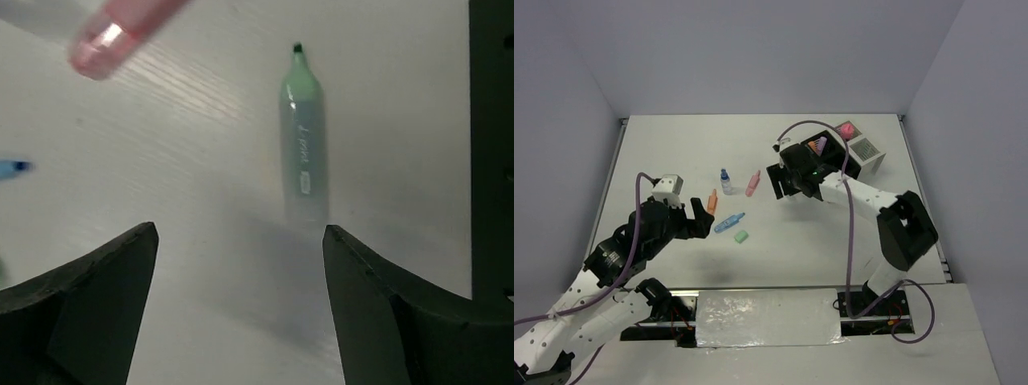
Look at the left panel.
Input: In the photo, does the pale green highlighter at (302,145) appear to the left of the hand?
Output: Nope.
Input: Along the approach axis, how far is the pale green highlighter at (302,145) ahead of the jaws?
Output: 0.081 m.
